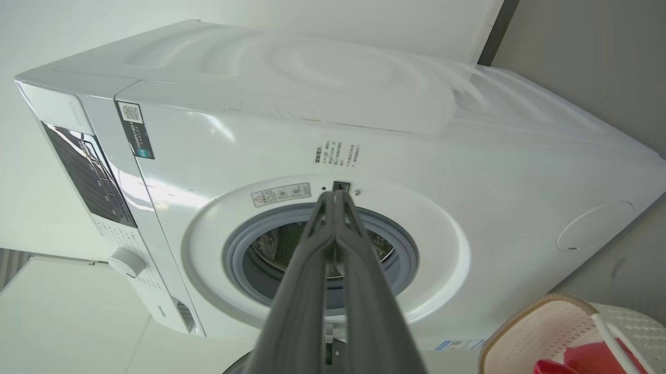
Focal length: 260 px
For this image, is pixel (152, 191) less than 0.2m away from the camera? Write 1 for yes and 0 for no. 0
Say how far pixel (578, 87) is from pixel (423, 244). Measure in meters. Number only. 0.475
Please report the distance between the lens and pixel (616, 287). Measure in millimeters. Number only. 393
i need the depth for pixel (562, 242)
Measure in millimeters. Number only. 388
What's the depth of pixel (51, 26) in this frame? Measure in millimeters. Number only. 678
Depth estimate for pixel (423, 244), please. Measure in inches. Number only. 16.4
